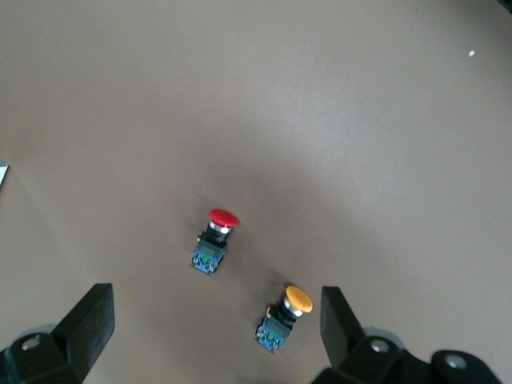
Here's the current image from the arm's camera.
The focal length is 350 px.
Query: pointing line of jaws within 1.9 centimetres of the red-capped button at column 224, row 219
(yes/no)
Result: No
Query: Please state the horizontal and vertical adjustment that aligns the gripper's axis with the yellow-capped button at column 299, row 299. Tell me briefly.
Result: It's 8.2 centimetres right and 13.5 centimetres down.
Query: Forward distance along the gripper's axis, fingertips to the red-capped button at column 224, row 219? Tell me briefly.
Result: 28.0 centimetres from the fingertips.
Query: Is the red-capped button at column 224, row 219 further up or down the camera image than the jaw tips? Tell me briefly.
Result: In the camera image, the red-capped button at column 224, row 219 appears further up.
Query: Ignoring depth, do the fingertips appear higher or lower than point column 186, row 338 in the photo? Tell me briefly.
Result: The fingertips are higher in the photo.
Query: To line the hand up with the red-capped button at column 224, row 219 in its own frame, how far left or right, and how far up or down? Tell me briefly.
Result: Shift 1.1 centimetres left and 3.9 centimetres down.
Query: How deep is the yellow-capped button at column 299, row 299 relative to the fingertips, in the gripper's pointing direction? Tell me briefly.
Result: Around 25.6 centimetres forward.
